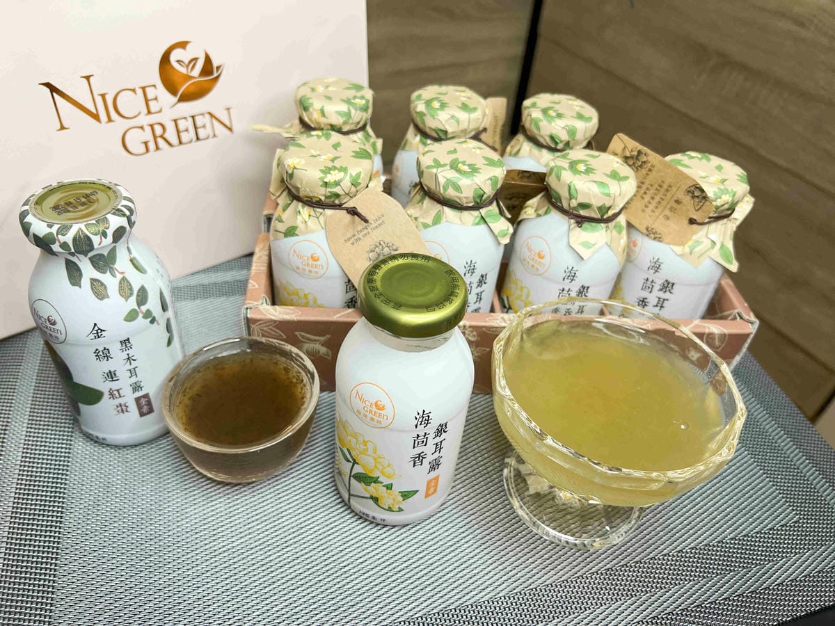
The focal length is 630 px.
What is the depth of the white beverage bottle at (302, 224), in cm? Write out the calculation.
Edges: (327, 131), (322, 307)
Real size ≈ 9.5 cm
Size in the image = √((327 - 322)² + (307 - 131)²) = 176 px
Depth = focal length · real size / size in the image = 630 · 9.5 / 176 = 34.0 cm
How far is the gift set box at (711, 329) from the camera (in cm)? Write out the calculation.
Edges: (244, 299), (749, 345)
Real size ≈ 32.6 cm
Size in the image = √((749 - 244)² + (345 - 299)²) = 507 px
Depth = focal length · real size / size in the image = 630 · 32.6 / 507 = 40.5 cm
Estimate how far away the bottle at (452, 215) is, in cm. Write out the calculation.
Edges: (448, 140), (471, 313)
Real size ≈ 9.8 cm
Size in the image = √((471 - 448)² + (313 - 140)²) = 175 px
Depth = focal length · real size / size in the image = 630 · 9.8 / 175 = 35.3 cm
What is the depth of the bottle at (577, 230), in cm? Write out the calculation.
Edges: (587, 149), (555, 300)
Real size ≈ 8.6 cm
Size in the image = √((587 - 555)² + (300 - 149)²) = 154 px
Depth = focal length · real size / size in the image = 630 · 8.6 / 154 = 35.2 cm
